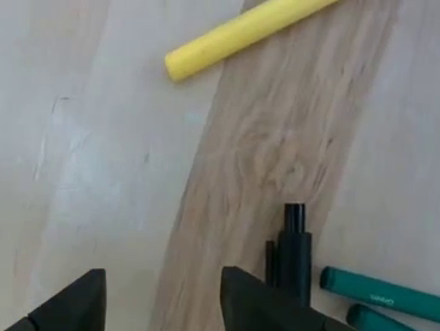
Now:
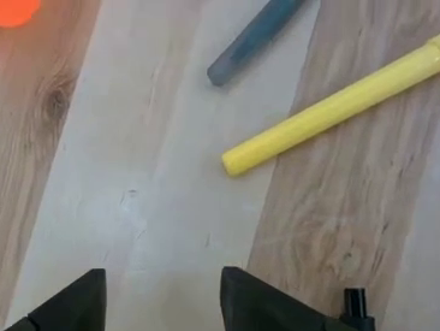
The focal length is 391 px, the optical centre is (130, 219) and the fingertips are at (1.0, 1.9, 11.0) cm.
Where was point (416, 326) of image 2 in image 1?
[351, 240]
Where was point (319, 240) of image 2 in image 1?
[262, 154]
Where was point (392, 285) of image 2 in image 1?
[332, 201]
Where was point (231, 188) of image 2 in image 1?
[174, 96]
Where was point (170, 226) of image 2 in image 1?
[106, 140]
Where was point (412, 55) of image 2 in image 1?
out of view
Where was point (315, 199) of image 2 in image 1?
[262, 109]
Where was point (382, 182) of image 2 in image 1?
[331, 92]
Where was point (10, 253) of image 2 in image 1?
out of view
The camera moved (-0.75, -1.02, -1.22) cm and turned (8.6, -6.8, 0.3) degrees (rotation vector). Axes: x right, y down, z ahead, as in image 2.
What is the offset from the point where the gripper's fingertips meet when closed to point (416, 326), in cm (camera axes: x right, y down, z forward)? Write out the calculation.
Same point in image 1: (351, 240)
Lens distortion: small, but there's too little parallax to triangulate reliably
Estimated depth ≈ 12.8 cm
Right of the camera ≈ 9.5 cm
Down from the camera ≈ 3.6 cm
From the fingertips = (right, down, depth) - fingertips = (9.5, 3.6, 12.8) - (1.0, 1.9, 11.0) = (8.5, 1.7, 1.8) cm
Would the fingertips close on that exact spot? no
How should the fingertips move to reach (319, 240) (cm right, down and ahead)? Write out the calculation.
Same point in image 1: (262, 154)
Lens distortion: small
Corrected for the turn = (262, 154) rotated by (-8.6, 6.8, -0.3) degrees = (314, 211)
Parallax in y = 211 - 240 = -29 px
Pixels from centre = 211 - 219 = -8 px
Depth = (focal length × move down - pixels from centre × move ahead) / parallax = (391 × (-1.02) - (-8) × (-1.22)) / (-29) = (-398.82 - 9.76) / (-29) = -408.58 / (-29) = 14.1 cm
Right of the camera = (x - centre x) × depth / focal length = (319 - 130) × 14.1 / 391 = 6.8 cm
Down from the camera = (y - centre y) × depth / focal length = (240 - 219) × 14.1 / 391 = 0.8 cm
From the fingertips = (right, down, depth) - fingertips = (6.8, 0.8, 14.1) - (1.0, 1.9, 11.0) = (5.8, -1.1, 3.1) cm
Would the fingertips close on that exact spot? no
